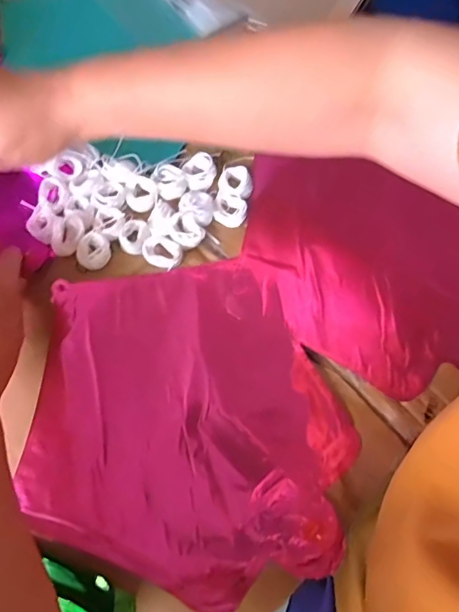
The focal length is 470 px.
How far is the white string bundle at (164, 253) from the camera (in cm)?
38.5
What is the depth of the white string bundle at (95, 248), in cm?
38.2
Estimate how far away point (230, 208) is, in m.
0.394
